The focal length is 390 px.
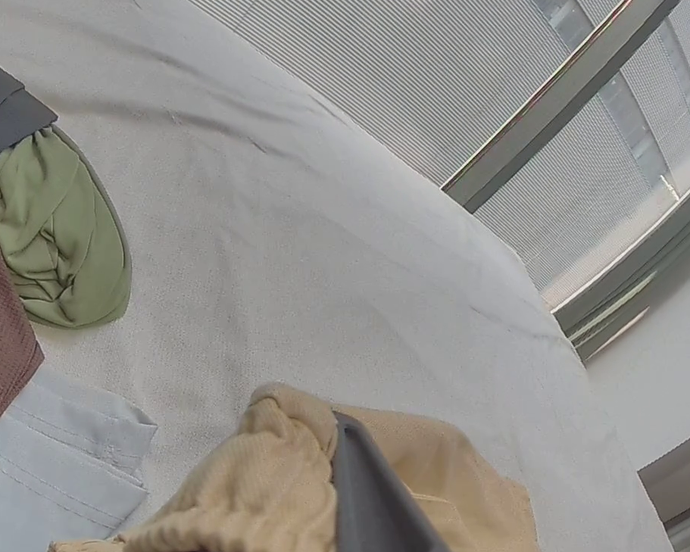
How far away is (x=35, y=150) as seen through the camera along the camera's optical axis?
208 mm

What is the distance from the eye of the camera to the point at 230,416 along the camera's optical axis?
0.25 metres

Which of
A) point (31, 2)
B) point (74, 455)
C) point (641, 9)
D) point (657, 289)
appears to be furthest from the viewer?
point (657, 289)

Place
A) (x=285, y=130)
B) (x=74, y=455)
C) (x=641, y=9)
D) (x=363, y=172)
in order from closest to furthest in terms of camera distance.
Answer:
1. (x=74, y=455)
2. (x=285, y=130)
3. (x=363, y=172)
4. (x=641, y=9)

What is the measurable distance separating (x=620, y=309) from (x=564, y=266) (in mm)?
391

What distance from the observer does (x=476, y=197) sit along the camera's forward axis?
4.756 feet

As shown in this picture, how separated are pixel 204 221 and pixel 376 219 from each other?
15.29 inches

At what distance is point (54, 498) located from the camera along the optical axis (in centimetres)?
14.3

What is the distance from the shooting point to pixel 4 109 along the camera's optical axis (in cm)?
19.1

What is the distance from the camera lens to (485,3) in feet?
3.52

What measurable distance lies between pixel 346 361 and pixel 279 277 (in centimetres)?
10.4

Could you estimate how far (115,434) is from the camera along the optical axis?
0.605 ft

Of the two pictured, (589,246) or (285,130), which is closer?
(285,130)

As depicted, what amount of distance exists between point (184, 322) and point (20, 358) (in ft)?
0.40

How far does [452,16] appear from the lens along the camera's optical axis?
1091 mm

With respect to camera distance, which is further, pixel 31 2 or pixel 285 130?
pixel 285 130

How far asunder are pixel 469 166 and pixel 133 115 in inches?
53.76

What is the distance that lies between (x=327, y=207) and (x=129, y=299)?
0.36 m

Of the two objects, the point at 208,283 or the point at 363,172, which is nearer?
the point at 208,283

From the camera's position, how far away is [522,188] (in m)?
1.49

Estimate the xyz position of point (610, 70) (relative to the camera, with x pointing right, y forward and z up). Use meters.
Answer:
(0.971, 1.140, 0.692)

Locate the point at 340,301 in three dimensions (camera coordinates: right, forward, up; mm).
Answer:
(-5, 435, -28)

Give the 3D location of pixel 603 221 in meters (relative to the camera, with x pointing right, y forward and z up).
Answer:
(1.246, 1.702, 0.224)
